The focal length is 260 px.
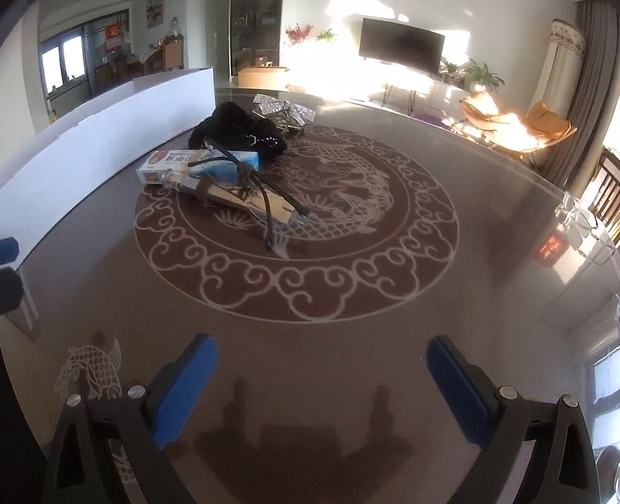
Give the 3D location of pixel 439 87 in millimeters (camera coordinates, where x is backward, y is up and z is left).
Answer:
(-2158, 1841, -1397)

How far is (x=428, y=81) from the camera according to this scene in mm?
2187

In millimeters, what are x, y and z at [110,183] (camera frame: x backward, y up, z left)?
(-270, 99, 278)

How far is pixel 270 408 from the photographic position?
122mm

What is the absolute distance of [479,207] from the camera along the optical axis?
10.35 inches

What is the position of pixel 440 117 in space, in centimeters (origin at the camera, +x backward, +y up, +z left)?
(-229.7, 150.2, -140.6)

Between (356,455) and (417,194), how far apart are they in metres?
0.26

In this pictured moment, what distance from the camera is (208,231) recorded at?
0.690 ft

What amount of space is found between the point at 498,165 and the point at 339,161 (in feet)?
1.10

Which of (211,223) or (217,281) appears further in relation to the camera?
(211,223)

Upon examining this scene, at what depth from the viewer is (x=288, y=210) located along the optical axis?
22.6cm

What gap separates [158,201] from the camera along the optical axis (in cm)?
24.0

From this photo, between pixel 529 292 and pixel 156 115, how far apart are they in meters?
0.52

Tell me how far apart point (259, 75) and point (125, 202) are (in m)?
3.15

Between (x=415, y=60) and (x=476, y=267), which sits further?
(x=415, y=60)

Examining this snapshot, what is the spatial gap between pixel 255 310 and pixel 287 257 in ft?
0.16

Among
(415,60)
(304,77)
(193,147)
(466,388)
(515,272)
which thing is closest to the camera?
(466,388)

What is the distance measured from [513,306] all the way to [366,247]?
144 millimetres

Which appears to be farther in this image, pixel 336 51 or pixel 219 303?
pixel 336 51

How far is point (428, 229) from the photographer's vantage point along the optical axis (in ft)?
0.74

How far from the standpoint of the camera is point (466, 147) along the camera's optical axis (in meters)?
0.41

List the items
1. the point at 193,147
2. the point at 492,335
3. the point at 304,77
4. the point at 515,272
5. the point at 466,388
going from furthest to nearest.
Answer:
1. the point at 304,77
2. the point at 193,147
3. the point at 515,272
4. the point at 492,335
5. the point at 466,388

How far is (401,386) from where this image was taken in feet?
0.43
